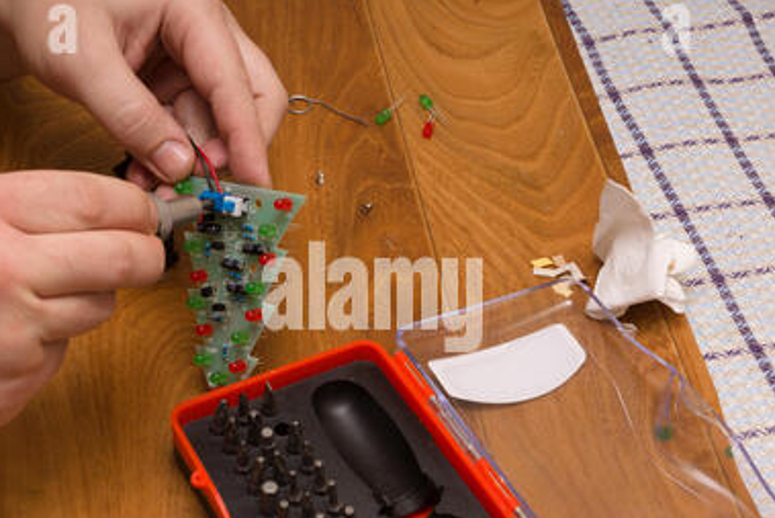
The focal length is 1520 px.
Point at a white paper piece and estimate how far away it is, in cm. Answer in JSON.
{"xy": [512, 367], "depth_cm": 55.4}
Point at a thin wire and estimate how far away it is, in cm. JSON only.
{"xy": [309, 105], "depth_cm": 62.0}
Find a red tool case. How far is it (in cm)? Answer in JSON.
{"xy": [540, 467], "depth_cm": 53.0}
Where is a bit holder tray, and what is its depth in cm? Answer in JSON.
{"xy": [354, 471], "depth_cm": 51.3}
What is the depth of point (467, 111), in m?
0.63
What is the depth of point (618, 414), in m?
0.55
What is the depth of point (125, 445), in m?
0.53
